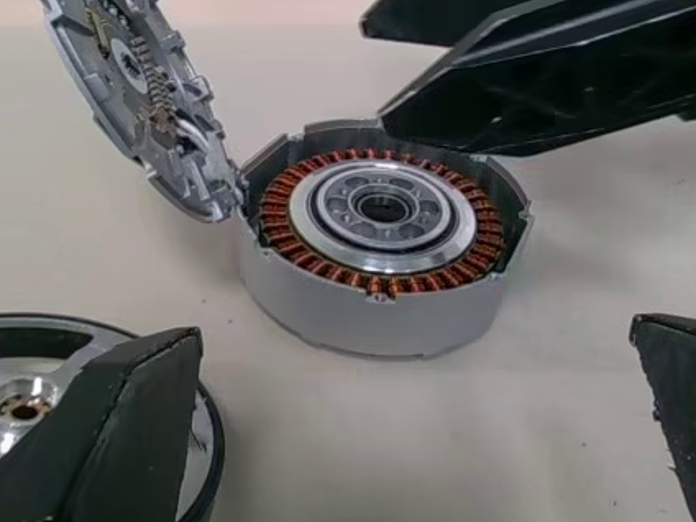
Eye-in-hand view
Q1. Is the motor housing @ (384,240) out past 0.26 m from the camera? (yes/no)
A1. No

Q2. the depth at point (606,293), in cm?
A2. About 20.4 cm

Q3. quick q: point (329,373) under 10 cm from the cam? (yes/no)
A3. No

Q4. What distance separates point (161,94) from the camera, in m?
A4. About 0.158 m

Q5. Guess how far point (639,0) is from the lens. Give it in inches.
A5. About 4.4 in

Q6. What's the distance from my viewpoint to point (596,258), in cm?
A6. About 21.5 cm

